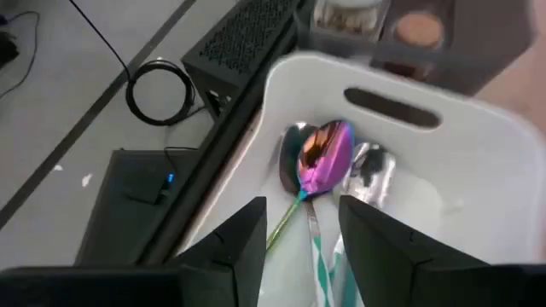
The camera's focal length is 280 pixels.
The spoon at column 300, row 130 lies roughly 103 millimetres from the fingertips.
